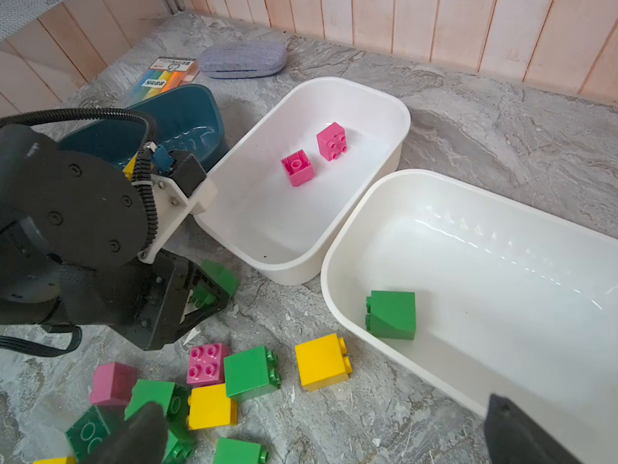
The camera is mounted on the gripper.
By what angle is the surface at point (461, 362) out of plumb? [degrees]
~89 deg
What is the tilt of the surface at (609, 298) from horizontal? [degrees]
~85 deg
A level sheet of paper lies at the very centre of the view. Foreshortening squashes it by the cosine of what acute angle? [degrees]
~34 deg
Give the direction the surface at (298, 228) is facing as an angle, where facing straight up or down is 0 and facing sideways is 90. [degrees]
~2 deg
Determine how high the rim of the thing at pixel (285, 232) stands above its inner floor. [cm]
~6 cm
